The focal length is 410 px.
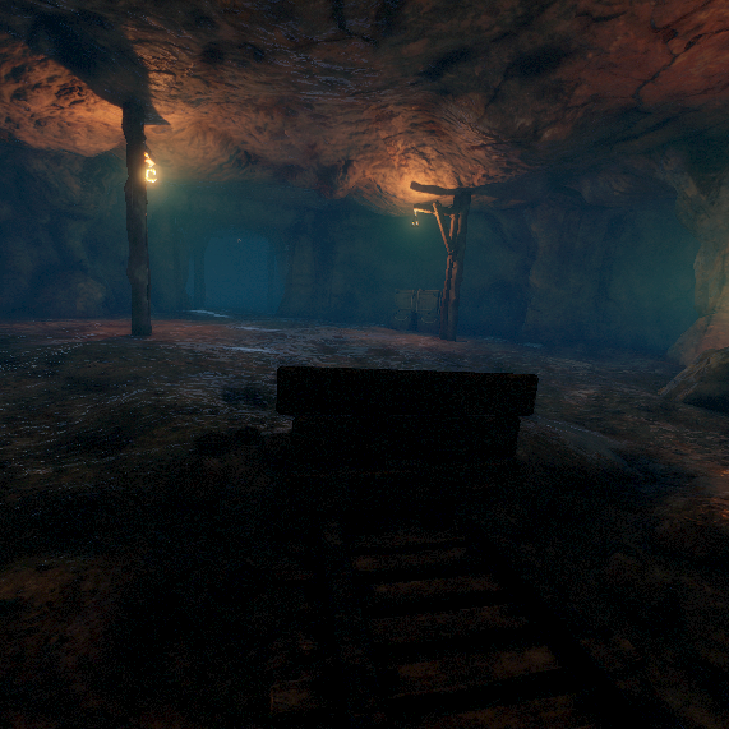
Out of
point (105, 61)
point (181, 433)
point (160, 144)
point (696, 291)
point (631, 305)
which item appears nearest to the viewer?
point (181, 433)

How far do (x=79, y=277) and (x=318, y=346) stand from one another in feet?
30.4

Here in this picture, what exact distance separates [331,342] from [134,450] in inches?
321

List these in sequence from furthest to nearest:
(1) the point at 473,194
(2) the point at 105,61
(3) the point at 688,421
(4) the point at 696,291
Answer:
(1) the point at 473,194 → (4) the point at 696,291 → (2) the point at 105,61 → (3) the point at 688,421

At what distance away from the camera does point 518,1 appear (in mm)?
5306

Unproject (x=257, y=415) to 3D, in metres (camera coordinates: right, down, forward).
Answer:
(-0.89, 0.43, 3.46)

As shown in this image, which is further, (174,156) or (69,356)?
(174,156)

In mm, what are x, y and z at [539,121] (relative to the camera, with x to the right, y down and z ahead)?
(3240, -4465, 7565)

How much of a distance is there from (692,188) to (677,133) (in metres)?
1.36

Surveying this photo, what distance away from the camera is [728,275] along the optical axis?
8.93m

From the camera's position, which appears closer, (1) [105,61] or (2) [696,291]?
(1) [105,61]

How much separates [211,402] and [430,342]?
9.13 metres

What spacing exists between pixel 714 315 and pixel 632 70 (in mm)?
5897

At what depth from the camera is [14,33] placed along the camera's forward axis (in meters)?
6.92

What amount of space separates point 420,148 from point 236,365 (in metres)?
8.21

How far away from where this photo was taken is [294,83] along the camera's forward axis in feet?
25.2

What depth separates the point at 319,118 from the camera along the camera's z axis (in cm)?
1024

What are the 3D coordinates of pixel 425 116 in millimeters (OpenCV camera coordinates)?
(1451, -5763, 9687)

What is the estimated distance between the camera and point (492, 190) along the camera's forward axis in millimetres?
13216

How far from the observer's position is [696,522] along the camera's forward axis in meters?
2.07

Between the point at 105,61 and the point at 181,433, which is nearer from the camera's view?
the point at 181,433

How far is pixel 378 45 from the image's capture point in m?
6.12

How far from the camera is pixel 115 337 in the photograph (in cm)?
876
